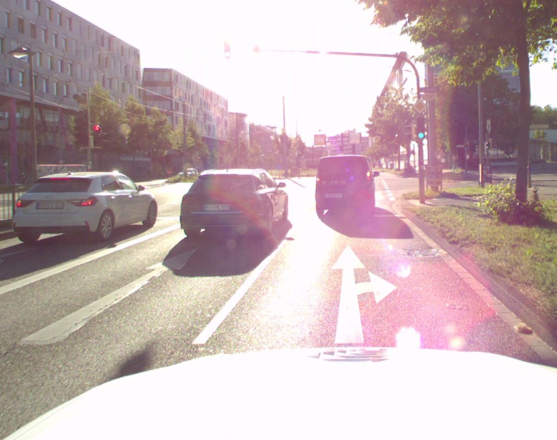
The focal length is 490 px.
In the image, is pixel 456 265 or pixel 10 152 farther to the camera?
pixel 10 152

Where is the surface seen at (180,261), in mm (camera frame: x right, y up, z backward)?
(-1496, -615, -8263)

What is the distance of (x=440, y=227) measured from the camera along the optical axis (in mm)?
9717

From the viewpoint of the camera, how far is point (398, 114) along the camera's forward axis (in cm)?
5316

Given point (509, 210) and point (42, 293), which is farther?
point (509, 210)

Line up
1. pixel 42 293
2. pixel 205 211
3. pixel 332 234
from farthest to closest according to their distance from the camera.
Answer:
1. pixel 332 234
2. pixel 205 211
3. pixel 42 293

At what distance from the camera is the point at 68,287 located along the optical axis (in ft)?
22.2

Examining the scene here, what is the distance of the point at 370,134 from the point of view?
6566 centimetres

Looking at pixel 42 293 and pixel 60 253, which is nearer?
pixel 42 293

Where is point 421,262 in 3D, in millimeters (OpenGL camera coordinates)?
(2227, -642, -7456)

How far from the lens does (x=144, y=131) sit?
80875mm

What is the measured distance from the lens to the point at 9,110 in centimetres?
7026

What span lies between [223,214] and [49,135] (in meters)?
82.6

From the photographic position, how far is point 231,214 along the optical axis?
948 centimetres

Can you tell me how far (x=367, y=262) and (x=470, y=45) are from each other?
15.5 ft

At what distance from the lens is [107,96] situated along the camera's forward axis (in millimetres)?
70795

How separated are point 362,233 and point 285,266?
3.38 metres

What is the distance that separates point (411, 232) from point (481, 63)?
5200 millimetres

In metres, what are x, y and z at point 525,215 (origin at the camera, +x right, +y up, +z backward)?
(5.34, 0.09, -10.05)

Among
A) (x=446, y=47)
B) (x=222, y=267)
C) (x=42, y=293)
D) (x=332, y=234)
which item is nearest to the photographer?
(x=42, y=293)

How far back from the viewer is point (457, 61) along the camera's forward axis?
12.0 metres

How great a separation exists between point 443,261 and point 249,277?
2.93 m

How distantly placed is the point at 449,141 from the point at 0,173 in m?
59.6
